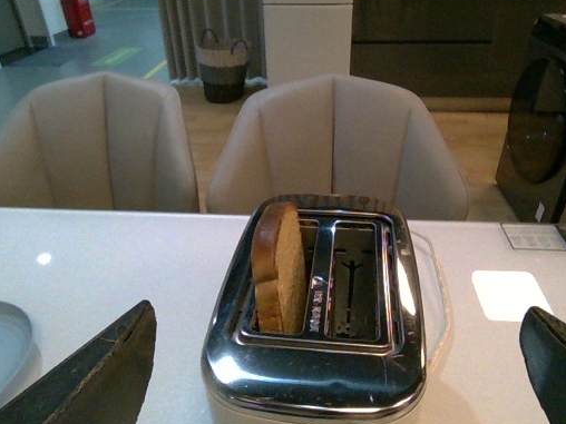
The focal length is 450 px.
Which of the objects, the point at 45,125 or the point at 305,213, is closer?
the point at 305,213

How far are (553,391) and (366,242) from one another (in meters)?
0.34

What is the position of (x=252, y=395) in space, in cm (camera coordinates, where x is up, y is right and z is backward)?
(-11.3, -1.9, -27.0)

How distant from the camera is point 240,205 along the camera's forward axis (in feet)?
2.79

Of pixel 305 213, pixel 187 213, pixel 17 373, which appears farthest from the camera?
pixel 187 213

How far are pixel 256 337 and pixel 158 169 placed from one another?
69.4 cm

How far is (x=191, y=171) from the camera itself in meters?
0.89

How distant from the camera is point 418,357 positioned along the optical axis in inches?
11.20

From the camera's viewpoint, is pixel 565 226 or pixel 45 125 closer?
pixel 565 226

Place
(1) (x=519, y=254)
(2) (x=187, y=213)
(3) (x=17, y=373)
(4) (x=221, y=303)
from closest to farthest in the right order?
1. (4) (x=221, y=303)
2. (3) (x=17, y=373)
3. (1) (x=519, y=254)
4. (2) (x=187, y=213)

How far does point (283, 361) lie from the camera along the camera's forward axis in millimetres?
284

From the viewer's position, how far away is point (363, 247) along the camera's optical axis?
1.401 feet

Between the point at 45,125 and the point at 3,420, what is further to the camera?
the point at 45,125

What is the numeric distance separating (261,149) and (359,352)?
2.107 ft

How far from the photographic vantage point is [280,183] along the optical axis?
0.91 meters

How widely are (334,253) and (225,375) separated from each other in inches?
6.64

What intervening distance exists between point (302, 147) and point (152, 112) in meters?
0.32

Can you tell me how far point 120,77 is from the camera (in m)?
0.98

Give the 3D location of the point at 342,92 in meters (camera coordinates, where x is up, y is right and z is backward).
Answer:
(0.244, 0.122, -0.906)

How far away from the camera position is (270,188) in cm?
90.6

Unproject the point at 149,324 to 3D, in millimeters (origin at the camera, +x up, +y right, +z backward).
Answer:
(-24, -29, -96)

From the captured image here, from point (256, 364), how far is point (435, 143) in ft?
2.25

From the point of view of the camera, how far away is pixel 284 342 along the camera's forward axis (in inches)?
11.69
